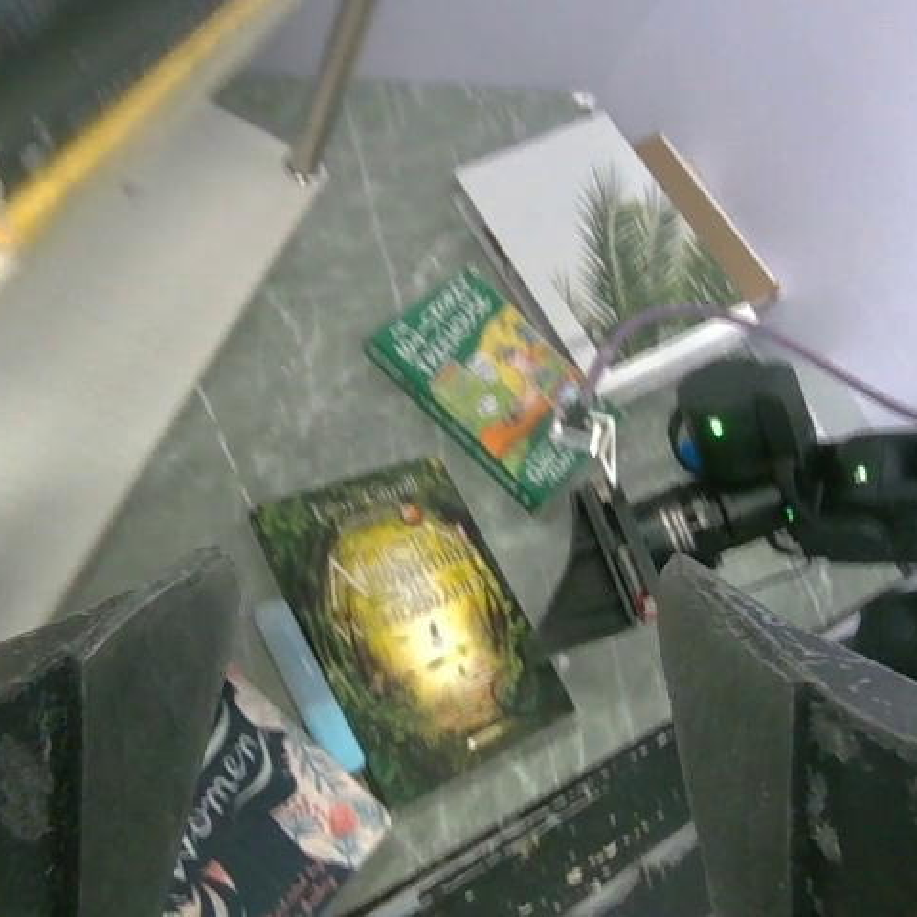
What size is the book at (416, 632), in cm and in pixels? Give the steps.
Real size ≈ 21.6 cm
Opposite edges: (341, 481), (482, 762)
Size in the image = √((482 - 341)² + (762 - 481)²) = 314 px
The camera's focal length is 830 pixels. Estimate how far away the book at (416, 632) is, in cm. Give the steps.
Distance from the camera = focal length × real size / size in the image = 830 × 21.6 / 314 = 57.1 cm
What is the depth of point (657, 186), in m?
0.803
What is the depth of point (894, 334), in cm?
84.8
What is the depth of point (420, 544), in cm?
59.5
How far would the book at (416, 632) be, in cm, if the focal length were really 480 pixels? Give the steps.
Distance from the camera = focal length × real size / size in the image = 480 × 21.6 / 314 = 33.0 cm
